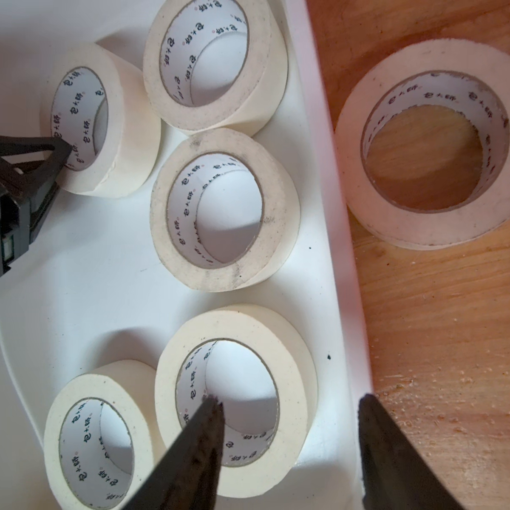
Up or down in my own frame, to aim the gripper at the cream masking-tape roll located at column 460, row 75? Up.
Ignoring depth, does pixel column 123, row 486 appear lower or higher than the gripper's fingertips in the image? Lower.
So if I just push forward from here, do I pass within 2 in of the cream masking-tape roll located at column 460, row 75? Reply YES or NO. NO.
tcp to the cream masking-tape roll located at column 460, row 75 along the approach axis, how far 133 mm.
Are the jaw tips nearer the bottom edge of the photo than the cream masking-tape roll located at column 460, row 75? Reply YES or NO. YES.
